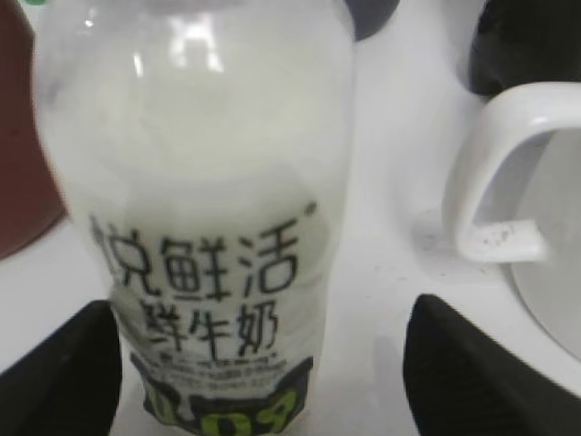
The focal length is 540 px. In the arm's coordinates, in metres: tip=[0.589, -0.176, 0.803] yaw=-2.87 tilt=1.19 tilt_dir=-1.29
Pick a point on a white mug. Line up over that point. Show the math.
White mug: pixel (567, 263)
Where the gripper would land: (268, 423)
Gap right in the picture ≈ 0.091 m
Gap up in the picture ≈ 0.039 m
Picture right, in the arm's axes = (cos(yaw), sin(yaw)) = (cos(-2.87), sin(-2.87)) = (-0.963, -0.268)
Picture up, in the arm's axes = (-sin(yaw), cos(yaw)) = (0.268, -0.963)
Move = gap right × picture right + gap up × picture up = 0.091 × (-0.963, -0.268) + 0.039 × (0.268, -0.963) = (-0.077, -0.062) m
Goal = tip + move = (0.589, -0.176) + (-0.077, -0.062) = (0.512, -0.238) m
Length of the move = √((-0.077)² + (-0.062)²) = 0.099 m
Already lined up (within 0.02 m)? 0.099 ≥ 0.02, so no
